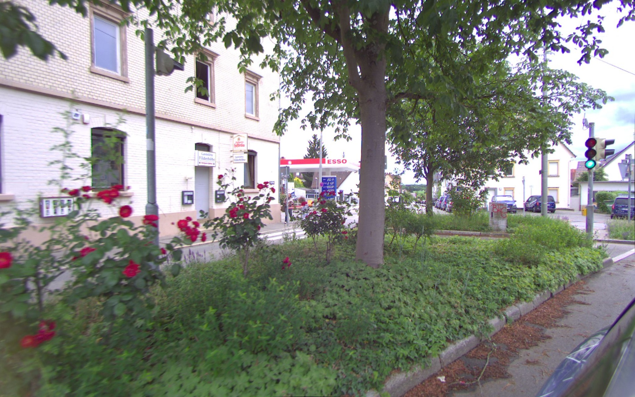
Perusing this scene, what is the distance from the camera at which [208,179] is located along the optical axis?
14070 mm

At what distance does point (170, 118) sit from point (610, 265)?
13084 mm

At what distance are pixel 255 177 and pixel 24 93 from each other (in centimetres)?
979

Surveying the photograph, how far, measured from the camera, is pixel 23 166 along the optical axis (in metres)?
8.21

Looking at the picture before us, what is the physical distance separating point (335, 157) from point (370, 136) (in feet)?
108

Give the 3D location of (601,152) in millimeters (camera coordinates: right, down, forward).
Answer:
(7858, -1104, 8963)

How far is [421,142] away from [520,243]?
3.09 meters

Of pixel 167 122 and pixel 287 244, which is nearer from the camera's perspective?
pixel 287 244

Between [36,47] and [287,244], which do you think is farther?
[287,244]

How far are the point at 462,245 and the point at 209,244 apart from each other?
7530mm

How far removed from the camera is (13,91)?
26.2 feet

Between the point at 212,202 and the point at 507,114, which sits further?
the point at 212,202

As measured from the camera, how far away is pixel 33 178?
8401 mm

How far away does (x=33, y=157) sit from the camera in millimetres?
8401

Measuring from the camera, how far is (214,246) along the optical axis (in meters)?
10.3

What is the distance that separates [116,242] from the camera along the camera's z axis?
1012 cm

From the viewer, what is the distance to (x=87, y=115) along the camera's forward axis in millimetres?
9441

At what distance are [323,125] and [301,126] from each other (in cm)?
63

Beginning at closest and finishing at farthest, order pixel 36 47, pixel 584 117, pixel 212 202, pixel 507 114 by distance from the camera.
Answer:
pixel 36 47 < pixel 507 114 < pixel 584 117 < pixel 212 202

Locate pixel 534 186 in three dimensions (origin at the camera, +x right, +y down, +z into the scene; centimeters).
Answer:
(2621, -89, 3890)

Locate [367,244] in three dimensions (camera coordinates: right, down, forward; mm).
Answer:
(1232, 1077, 7426)

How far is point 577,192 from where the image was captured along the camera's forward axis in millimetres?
45653

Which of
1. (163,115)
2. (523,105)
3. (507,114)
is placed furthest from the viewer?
(163,115)
